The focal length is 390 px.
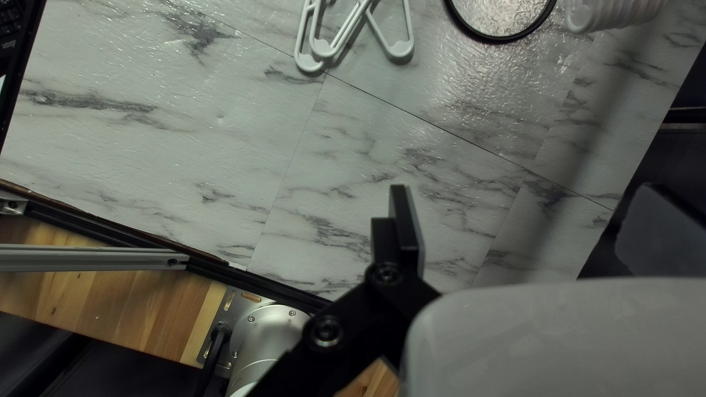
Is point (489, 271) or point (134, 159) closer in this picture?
point (134, 159)

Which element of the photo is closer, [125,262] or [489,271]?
[125,262]

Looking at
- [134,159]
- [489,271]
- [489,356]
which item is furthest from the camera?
[489,271]

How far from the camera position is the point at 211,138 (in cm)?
48.6

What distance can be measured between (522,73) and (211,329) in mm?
550

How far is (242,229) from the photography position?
0.515 metres

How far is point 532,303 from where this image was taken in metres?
0.073

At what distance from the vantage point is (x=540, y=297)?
75 millimetres

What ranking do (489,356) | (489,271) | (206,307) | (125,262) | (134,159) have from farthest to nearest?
(489,271)
(206,307)
(134,159)
(125,262)
(489,356)

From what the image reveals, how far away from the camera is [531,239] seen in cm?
58.0

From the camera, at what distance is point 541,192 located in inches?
22.28

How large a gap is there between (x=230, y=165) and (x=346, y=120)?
0.159 m

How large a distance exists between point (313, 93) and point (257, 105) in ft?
0.235

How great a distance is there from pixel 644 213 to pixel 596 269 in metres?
0.676

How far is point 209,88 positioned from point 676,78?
0.641m

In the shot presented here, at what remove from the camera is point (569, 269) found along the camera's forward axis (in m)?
0.601

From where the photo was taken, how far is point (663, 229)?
127mm

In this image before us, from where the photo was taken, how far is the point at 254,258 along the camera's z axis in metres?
0.526

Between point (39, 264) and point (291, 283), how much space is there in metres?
0.277

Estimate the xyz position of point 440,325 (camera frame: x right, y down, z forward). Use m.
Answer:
(0.016, 0.022, 0.072)

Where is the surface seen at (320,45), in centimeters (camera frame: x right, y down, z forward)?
(-4.2, -19.3, 47.9)

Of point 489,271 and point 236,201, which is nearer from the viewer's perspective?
point 236,201

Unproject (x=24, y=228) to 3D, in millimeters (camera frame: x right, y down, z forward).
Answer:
(-407, 32, 481)
